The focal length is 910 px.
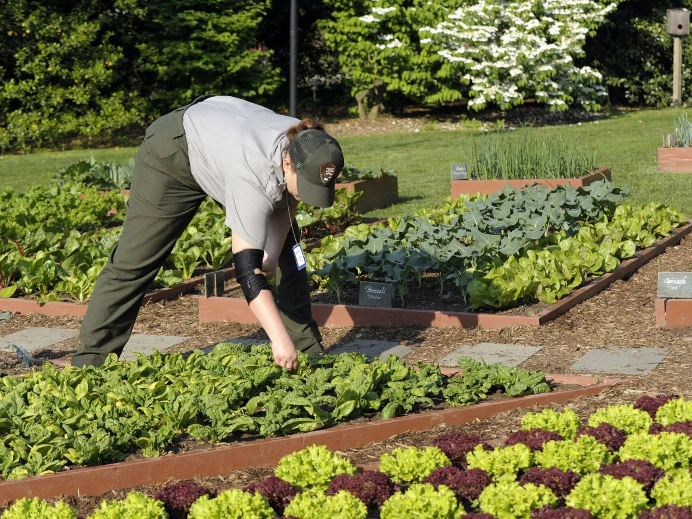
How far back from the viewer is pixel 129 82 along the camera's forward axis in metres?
18.7

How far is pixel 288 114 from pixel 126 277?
14.7m

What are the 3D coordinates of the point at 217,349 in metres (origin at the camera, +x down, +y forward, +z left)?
(0.42, 4.18, 0.59)

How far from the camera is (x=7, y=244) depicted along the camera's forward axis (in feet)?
23.2

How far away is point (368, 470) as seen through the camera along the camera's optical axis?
3237 millimetres

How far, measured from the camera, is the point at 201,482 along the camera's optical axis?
3256 millimetres

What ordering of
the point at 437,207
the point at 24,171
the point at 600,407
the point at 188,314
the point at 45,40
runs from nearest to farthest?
the point at 600,407
the point at 188,314
the point at 437,207
the point at 24,171
the point at 45,40

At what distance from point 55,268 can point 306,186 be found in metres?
3.47

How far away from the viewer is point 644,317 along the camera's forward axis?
5.52 meters

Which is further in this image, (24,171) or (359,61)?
(359,61)

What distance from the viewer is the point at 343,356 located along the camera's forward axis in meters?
4.08

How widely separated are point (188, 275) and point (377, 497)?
4140 millimetres

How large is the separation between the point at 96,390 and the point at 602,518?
201cm

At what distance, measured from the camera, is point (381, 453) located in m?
3.48

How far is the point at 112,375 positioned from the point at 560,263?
10.5ft

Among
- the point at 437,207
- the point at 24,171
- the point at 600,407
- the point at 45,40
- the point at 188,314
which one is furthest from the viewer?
the point at 45,40

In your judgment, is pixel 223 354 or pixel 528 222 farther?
pixel 528 222

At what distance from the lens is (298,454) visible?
3.09 m

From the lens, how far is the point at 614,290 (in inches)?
243

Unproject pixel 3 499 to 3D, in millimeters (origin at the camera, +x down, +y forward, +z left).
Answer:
(800, 3010, 1145)

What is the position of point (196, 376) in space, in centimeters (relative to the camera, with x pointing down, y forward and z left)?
(49, 381, 63)

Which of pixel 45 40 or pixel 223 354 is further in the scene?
pixel 45 40

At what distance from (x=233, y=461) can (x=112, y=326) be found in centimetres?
126
